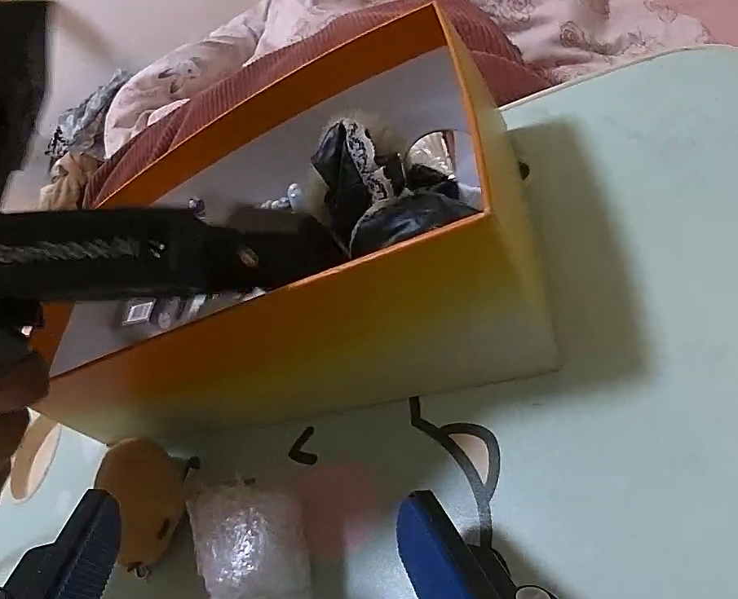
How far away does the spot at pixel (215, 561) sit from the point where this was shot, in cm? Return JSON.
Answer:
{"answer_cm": 13.5}
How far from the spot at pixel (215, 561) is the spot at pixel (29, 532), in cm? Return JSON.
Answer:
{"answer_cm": 20.9}
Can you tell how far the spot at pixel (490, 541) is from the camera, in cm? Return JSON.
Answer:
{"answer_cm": 12.0}
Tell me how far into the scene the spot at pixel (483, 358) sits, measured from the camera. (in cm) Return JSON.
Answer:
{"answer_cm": 13.9}
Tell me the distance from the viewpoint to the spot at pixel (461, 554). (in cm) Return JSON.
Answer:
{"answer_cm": 8.8}
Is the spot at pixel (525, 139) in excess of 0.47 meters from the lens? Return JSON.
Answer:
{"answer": false}
